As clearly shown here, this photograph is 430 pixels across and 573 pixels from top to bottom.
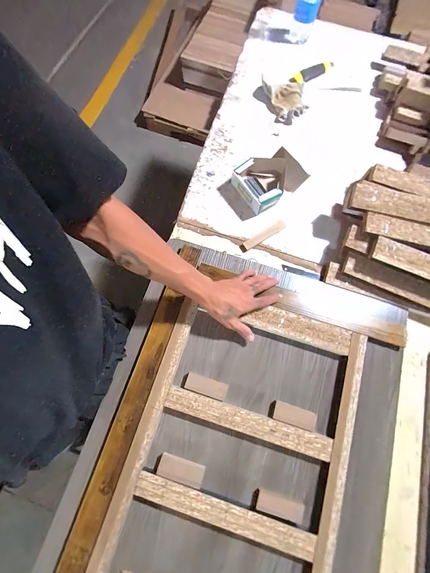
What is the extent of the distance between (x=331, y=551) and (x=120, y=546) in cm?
34.4

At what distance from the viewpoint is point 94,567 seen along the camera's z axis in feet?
1.406

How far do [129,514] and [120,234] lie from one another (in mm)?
464

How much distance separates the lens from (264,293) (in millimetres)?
543

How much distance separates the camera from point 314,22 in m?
0.739

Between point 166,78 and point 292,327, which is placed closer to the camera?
point 292,327

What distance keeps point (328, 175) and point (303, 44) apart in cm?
41.7

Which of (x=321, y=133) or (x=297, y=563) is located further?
(x=321, y=133)

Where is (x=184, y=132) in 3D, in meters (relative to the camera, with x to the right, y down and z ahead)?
(-0.170, -0.861, 1.529)

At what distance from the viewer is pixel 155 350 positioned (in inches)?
20.92

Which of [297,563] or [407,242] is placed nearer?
[297,563]

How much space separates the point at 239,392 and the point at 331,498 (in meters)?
0.226

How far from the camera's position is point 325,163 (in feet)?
2.193

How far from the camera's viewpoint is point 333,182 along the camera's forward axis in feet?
2.163

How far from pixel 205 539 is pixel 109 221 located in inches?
21.34

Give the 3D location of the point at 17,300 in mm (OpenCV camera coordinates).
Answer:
(-166, 12, 230)

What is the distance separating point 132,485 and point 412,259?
2.172ft

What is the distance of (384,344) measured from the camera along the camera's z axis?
0.551m

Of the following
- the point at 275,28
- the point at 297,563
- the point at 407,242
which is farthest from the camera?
the point at 275,28

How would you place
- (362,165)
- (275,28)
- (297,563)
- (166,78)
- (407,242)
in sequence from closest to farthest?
(297,563) < (407,242) < (362,165) < (275,28) < (166,78)

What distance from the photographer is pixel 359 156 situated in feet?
2.213

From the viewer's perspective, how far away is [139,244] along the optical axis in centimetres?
40.3

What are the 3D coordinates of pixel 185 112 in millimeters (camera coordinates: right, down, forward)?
(-165, -965, 1507)
